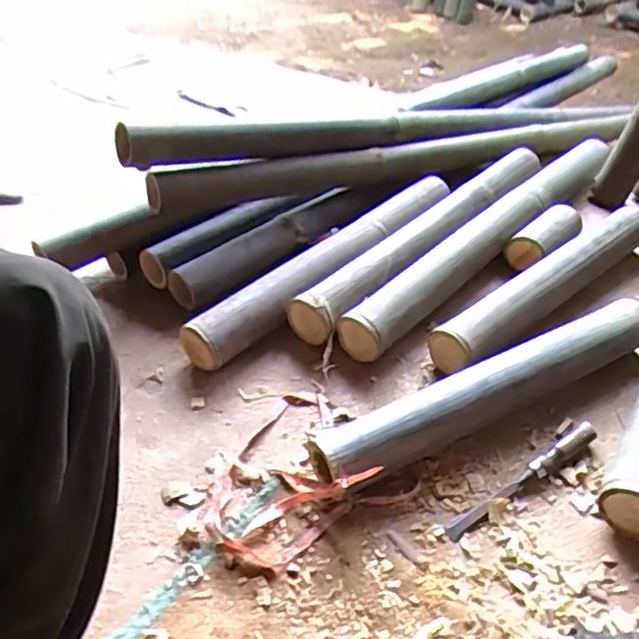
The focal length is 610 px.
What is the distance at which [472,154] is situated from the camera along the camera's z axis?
1233mm

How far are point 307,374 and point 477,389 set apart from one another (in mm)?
238

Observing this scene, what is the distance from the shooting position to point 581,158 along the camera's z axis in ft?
4.071

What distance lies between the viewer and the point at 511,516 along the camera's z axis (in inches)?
27.65

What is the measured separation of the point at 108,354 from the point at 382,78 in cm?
223.5

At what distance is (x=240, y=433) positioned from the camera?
792 mm

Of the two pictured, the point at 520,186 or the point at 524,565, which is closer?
the point at 524,565

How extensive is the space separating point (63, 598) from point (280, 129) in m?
0.778

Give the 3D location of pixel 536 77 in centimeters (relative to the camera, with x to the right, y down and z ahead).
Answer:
(55.3, -61.8, 156.1)

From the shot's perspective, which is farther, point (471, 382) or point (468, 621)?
point (471, 382)

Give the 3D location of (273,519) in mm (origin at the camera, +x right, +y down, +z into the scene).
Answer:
(-52, 225, 688)

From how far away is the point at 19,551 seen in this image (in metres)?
0.346

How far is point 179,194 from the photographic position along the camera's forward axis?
37.86 inches

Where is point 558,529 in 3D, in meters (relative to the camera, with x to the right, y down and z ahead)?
(0.271, 0.238, 0.694)

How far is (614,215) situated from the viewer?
1.079 metres

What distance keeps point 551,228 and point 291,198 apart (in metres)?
0.453

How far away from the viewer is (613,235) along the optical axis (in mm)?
1018

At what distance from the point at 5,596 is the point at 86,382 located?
0.135 meters

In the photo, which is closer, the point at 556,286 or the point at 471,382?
the point at 471,382

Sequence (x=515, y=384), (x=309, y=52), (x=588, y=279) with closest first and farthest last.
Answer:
(x=515, y=384), (x=588, y=279), (x=309, y=52)

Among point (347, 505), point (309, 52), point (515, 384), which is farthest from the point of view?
point (309, 52)

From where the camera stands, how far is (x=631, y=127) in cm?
115.6

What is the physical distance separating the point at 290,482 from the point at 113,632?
23.8cm
